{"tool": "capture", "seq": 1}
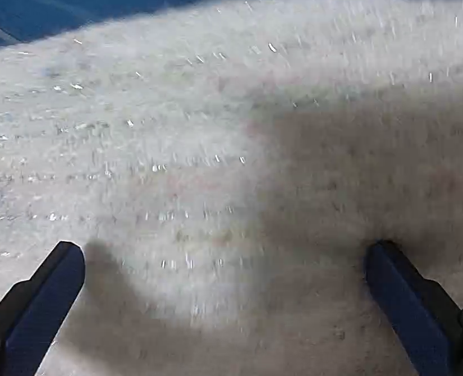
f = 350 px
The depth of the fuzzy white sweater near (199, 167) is 13.0 centimeters.
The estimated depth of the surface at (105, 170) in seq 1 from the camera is 13.6 centimeters.
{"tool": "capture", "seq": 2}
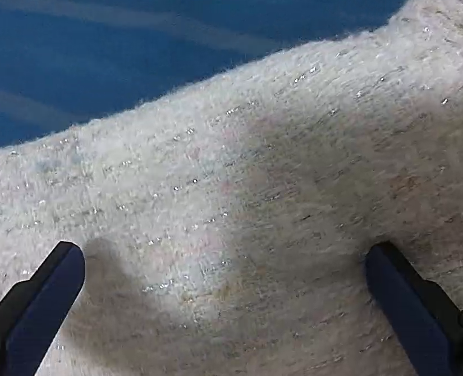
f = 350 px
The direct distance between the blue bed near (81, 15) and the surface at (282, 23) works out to 10.9 centimeters.
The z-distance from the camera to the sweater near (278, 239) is 12.5 centimeters.
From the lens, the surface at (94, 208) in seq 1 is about 13.6 centimeters away.
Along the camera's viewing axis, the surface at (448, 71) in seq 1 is 11.6 centimeters out.
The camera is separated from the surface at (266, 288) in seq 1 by 12.5 centimeters.
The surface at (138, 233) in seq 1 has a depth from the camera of 13.3 centimeters.
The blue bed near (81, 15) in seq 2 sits 15.9 centimeters from the camera.
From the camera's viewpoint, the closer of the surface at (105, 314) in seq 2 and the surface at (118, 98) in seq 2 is the surface at (105, 314) in seq 2.
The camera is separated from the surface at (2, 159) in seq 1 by 14.5 centimeters.
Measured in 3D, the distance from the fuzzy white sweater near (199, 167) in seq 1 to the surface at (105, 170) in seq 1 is 4.0 centimeters.
